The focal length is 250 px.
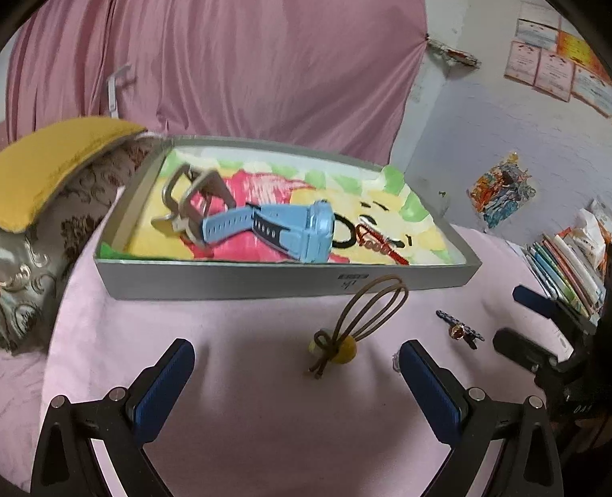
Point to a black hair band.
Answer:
(346, 233)

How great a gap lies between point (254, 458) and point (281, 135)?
131.0 centimetres

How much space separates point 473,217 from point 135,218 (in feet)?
4.261

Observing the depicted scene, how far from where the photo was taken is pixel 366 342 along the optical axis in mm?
157

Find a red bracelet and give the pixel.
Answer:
(381, 244)

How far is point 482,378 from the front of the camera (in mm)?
154

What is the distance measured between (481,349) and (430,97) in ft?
5.075

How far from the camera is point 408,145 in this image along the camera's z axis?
1379 millimetres

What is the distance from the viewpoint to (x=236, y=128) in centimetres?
112.1

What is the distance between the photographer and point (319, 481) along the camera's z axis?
0.263ft

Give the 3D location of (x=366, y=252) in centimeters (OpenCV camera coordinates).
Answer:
(5.7, 0.4, 23.0)

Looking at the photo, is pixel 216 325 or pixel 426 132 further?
pixel 426 132

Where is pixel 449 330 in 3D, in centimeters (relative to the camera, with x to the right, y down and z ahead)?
(13.0, 7.0, 18.6)

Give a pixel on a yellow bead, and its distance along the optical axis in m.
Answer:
(344, 351), 0.123 m

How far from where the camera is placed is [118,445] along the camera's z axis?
3.3 cm

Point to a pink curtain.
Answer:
(221,65)

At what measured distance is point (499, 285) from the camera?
11.52 inches

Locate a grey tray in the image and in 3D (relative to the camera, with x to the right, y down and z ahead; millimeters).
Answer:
(260,278), at (-26, 17, 141)

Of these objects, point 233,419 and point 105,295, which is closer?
point 233,419

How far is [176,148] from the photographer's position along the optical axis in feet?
0.924

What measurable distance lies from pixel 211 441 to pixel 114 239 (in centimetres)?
13.9

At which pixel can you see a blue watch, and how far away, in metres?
[285,229], 0.172 metres

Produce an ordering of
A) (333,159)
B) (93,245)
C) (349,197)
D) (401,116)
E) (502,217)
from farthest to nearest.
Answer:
(401,116) > (502,217) > (333,159) > (349,197) > (93,245)
